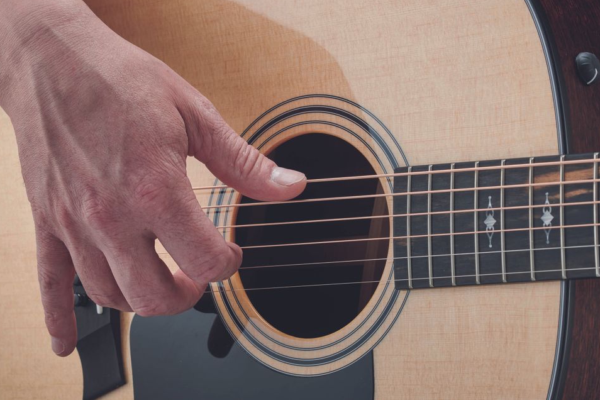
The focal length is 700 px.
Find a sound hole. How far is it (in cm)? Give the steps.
Location: (316, 257)
Edges: (295, 336), (338, 138)
Span in pixels = sqrt((338 - 295)^2 + (336 - 138)^2) = 203 px
Actual span ≈ 10.9 cm
Distance = focal length * actual span / span in pixels = 700 * 10.9 / 203 = 37.6 cm
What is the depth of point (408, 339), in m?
0.330
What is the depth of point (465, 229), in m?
0.314
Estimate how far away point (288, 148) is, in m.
0.372
